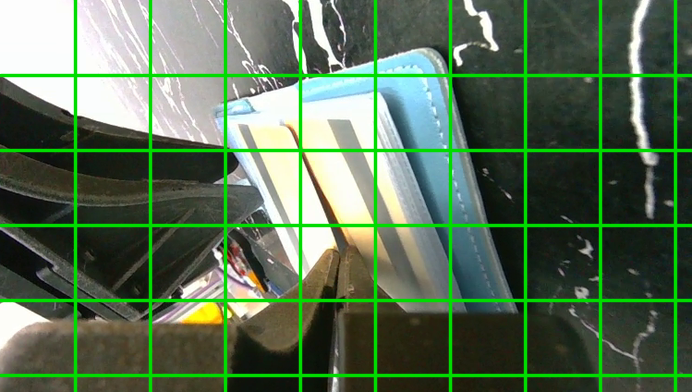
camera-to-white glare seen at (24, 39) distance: 54 cm
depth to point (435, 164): 9 cm
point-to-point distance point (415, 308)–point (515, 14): 9 cm
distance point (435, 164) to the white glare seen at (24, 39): 66 cm
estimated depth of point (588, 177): 7 cm
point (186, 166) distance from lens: 22 cm
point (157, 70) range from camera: 27 cm
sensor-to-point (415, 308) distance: 13 cm
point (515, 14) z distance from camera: 7 cm
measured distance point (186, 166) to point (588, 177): 20 cm
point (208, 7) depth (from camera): 16 cm
